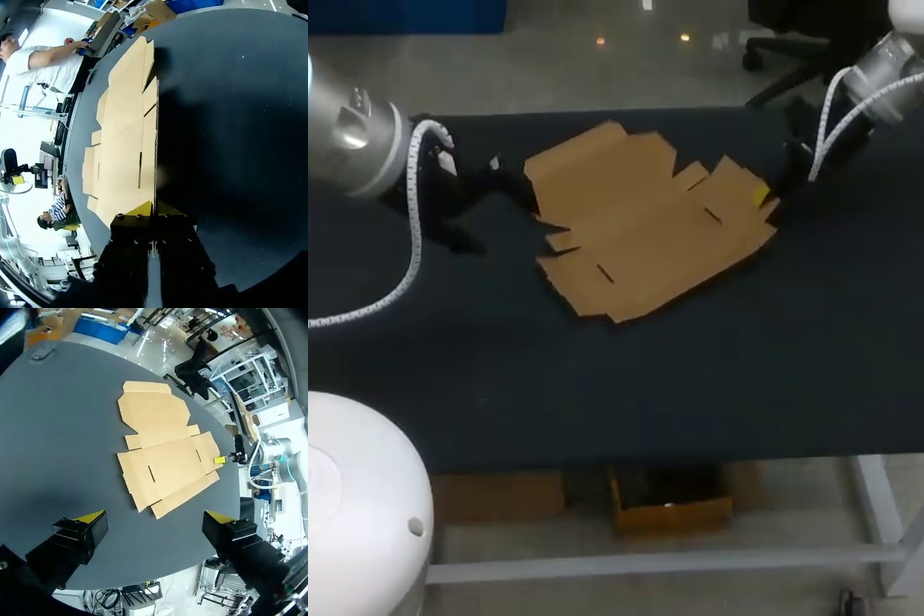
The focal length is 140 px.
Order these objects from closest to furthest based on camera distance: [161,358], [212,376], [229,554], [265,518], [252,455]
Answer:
[229,554] < [252,455] < [265,518] < [161,358] < [212,376]

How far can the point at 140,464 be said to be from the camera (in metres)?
0.331

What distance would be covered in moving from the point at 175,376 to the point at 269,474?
3649mm

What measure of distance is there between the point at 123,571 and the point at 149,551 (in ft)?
0.286

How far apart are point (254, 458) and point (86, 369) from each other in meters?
0.646

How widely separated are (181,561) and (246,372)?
3140 millimetres

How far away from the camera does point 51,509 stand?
189mm

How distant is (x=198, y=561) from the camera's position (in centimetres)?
37.1

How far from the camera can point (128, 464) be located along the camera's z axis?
0.313 meters

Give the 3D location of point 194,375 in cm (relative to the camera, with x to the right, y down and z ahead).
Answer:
(51.4, -110.5, 141.2)

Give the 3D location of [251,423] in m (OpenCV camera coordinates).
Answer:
(1.238, -0.500, 1.352)

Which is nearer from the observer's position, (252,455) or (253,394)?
(252,455)

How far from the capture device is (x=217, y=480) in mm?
527

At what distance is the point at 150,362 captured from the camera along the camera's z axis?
1.708 metres

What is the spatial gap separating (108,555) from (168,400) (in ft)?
1.682

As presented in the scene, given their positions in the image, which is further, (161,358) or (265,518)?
(161,358)

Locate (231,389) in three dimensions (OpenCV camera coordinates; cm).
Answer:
(173.5, -166.4, 236.4)

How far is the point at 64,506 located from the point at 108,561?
152 millimetres

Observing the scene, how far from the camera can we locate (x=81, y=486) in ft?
0.781

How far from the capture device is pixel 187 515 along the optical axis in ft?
1.272

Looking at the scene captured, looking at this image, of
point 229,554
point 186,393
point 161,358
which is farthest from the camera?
point 161,358

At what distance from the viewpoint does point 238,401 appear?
135.4cm

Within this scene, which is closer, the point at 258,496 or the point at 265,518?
the point at 265,518
